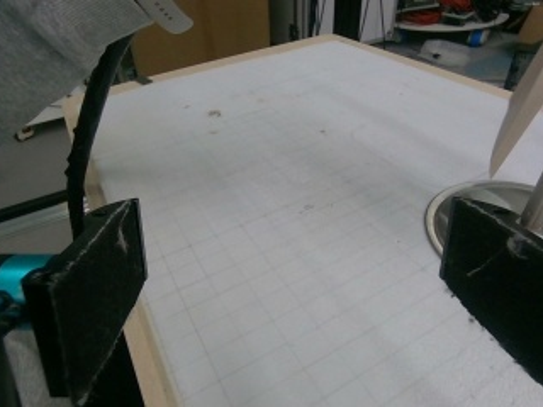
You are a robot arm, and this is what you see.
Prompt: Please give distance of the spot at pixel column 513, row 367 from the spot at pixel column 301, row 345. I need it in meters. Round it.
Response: 0.12 meters

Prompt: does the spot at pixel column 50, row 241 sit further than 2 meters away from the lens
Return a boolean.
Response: false

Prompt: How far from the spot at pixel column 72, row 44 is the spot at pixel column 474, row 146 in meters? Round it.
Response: 0.39 meters

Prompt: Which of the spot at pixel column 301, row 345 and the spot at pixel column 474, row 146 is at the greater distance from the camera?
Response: the spot at pixel column 474, row 146

